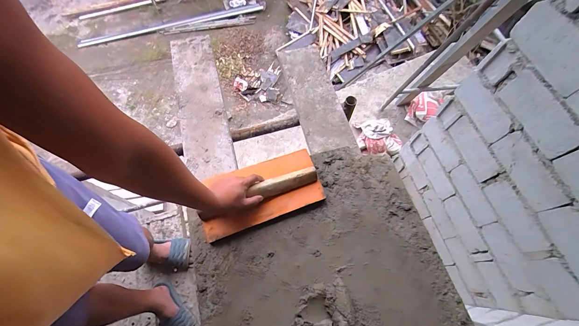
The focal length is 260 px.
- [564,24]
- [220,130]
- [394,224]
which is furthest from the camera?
[564,24]

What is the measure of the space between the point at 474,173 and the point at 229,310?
1.71 meters

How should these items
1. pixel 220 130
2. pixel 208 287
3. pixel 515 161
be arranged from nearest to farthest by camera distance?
pixel 208 287, pixel 220 130, pixel 515 161

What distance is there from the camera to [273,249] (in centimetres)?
66.9

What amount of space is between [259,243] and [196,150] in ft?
1.14

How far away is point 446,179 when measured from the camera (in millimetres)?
1934

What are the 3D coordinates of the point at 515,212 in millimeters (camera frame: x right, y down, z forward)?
(1270, 277, 1463)

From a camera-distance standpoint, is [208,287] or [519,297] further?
[519,297]

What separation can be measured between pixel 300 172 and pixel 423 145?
1.74 meters

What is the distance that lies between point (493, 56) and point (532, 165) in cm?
58.6

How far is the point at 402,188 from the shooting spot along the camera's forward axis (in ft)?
2.43

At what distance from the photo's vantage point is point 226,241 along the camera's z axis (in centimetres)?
67.5

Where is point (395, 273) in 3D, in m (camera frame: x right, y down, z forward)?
(0.266, 0.276, 0.650)

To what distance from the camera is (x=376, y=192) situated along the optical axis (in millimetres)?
737

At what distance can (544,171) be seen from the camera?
1253 millimetres

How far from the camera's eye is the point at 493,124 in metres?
1.45

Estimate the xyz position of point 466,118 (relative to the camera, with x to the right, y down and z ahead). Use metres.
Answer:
(1.117, -0.282, 1.644)

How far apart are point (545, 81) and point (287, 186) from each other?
1.29m

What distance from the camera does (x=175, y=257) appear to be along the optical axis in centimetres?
105.3

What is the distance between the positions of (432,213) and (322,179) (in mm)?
1817

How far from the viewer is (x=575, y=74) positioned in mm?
1027

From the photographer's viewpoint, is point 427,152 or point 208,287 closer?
point 208,287

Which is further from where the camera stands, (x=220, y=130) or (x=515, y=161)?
(x=515, y=161)
